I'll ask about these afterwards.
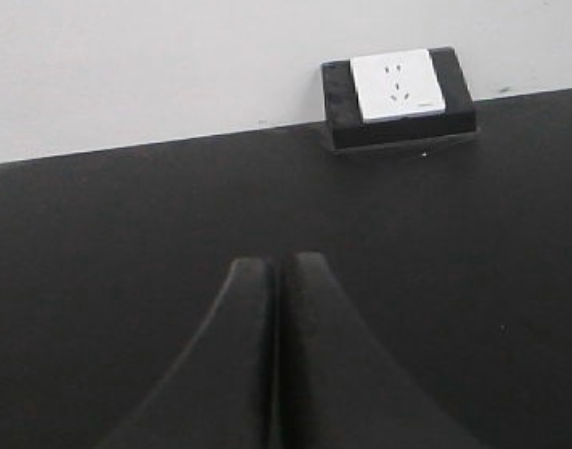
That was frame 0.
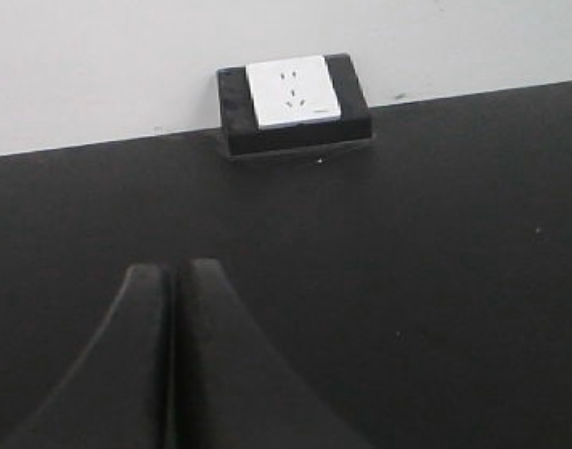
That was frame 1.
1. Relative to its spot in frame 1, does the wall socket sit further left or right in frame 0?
Right
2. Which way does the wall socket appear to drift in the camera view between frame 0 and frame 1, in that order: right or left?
Left
